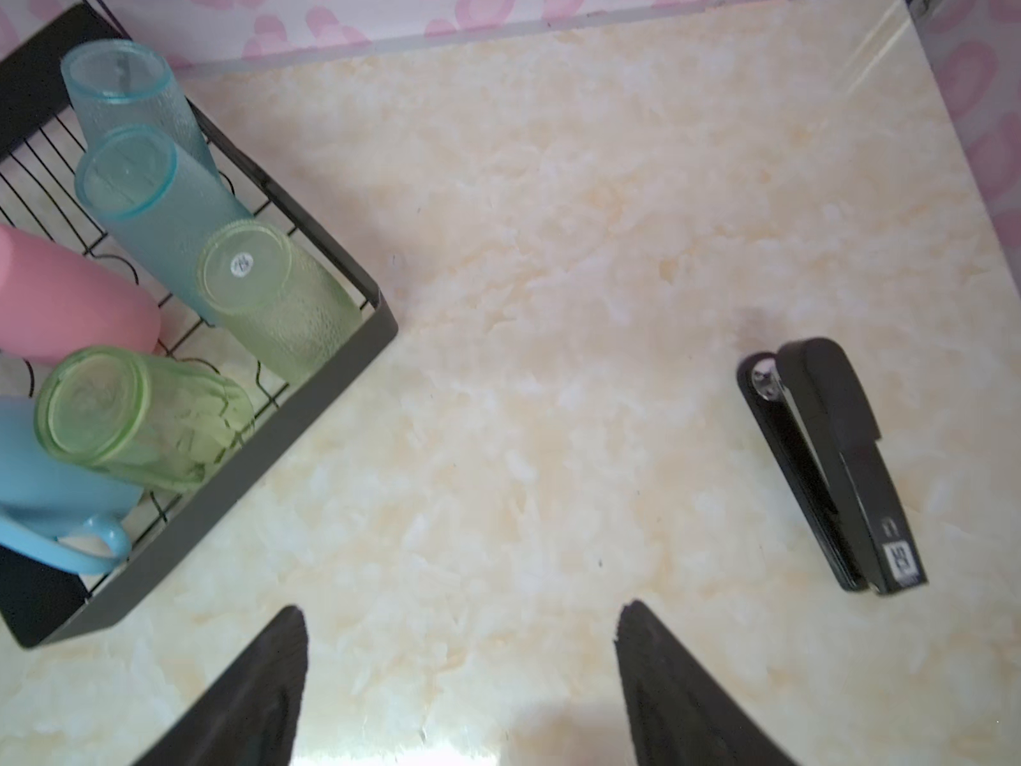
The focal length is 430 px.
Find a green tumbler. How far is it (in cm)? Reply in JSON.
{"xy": [143, 419], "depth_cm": 22.3}
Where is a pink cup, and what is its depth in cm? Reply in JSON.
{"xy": [2, 283], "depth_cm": 24.0}
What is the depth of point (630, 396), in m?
0.317
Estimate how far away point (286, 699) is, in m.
0.086
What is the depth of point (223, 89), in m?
0.428
